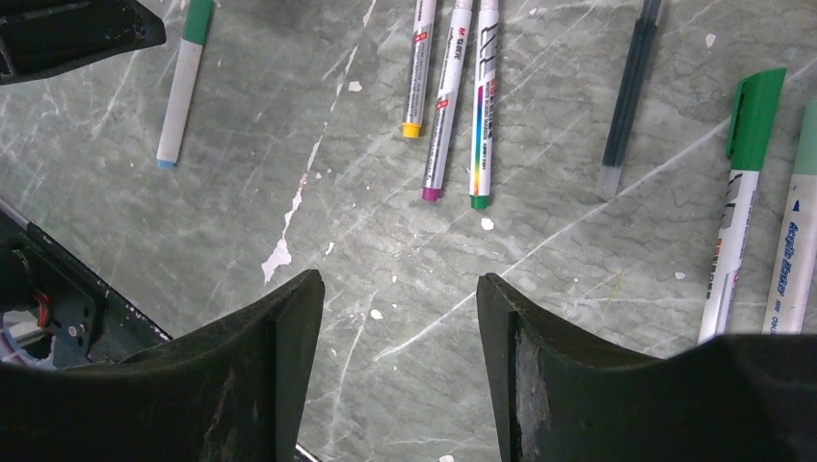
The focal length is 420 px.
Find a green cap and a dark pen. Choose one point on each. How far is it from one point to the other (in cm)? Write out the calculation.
Green cap: at (758, 89), depth ~ 17.2 cm
Dark pen: at (645, 29), depth ~ 18.4 cm
Gap in the image plane ~ 5.1 cm
Depth gap = 18.4 - 17.2 = 1.2 cm
Total distance = sqrt(gap in the image plane**2 + depth gap**2) = sqrt(5.1**2 + 1.2**2) = 5.2 cm
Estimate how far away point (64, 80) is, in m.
0.340
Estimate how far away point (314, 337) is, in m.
0.135
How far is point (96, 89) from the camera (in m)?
0.329
